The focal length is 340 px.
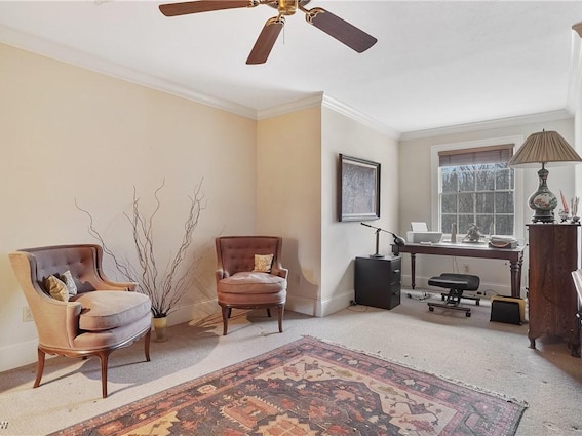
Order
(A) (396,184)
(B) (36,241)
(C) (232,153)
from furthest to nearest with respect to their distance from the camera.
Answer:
(A) (396,184)
(C) (232,153)
(B) (36,241)

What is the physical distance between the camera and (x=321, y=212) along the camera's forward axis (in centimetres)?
384

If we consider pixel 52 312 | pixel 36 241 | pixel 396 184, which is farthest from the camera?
pixel 396 184

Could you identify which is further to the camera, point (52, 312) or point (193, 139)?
point (193, 139)

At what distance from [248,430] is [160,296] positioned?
2014mm

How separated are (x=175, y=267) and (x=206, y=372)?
141 centimetres

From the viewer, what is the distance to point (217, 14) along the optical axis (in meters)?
2.24

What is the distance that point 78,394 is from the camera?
2.07 metres

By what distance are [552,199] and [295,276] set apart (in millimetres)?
2615

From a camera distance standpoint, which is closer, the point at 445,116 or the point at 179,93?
the point at 179,93

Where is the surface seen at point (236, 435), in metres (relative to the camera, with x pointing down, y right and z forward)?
(1.12, -0.28, 1.72)

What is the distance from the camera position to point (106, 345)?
6.78 ft

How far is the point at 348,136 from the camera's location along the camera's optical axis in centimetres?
433

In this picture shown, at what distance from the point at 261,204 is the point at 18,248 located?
2569mm

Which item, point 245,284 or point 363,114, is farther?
point 363,114

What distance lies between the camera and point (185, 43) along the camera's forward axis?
2620mm

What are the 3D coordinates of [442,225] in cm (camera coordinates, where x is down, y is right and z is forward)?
(11, 238, 538)

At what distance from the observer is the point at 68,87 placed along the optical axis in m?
2.72

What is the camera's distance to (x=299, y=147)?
4.01 m

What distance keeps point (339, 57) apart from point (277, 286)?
2134mm

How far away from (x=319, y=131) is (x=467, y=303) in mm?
2949

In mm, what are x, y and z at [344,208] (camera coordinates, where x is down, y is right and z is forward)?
(-114, 654, 4182)

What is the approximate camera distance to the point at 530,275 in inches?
118
